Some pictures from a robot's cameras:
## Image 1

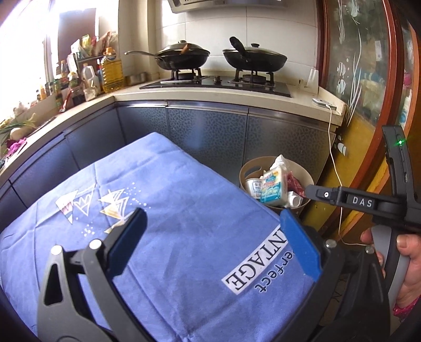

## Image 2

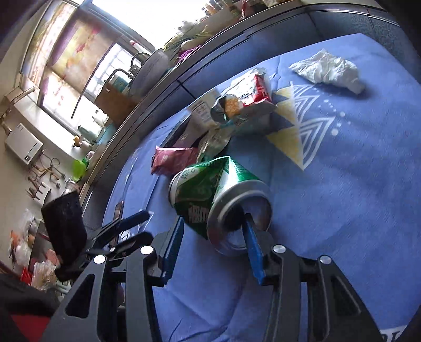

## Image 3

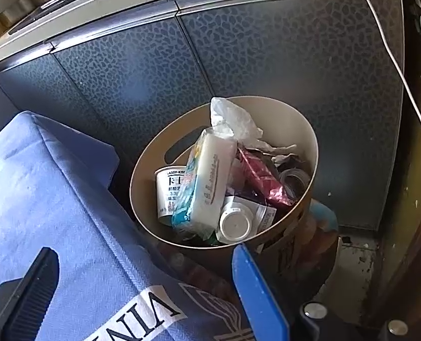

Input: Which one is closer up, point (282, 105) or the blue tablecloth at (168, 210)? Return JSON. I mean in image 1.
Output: {"estimate": "blue tablecloth at (168, 210)"}
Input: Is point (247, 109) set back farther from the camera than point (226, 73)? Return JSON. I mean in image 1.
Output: {"estimate": false}
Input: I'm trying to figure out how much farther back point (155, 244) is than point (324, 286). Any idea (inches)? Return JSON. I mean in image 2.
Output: {"estimate_in": 1.6}
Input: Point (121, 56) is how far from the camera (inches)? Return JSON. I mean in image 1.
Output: {"estimate_in": 34.4}
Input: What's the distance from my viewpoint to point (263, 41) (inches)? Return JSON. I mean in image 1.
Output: {"estimate_in": 30.3}
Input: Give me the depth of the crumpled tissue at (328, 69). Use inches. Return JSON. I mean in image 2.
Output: {"estimate_in": 5.1}
